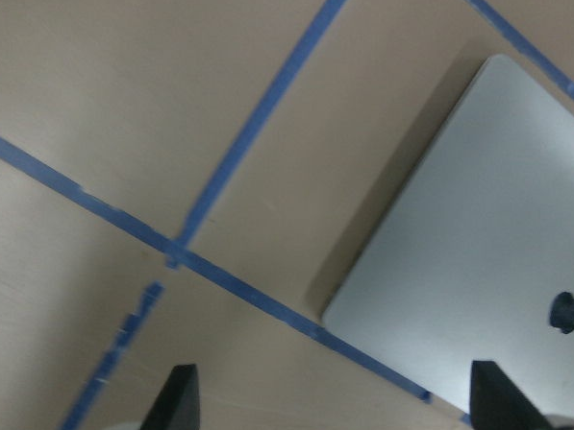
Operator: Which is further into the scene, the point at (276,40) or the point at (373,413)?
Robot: the point at (373,413)
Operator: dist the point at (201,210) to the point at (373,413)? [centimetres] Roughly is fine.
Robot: 20cm
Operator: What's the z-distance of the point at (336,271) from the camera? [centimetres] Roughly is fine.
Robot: 31cm
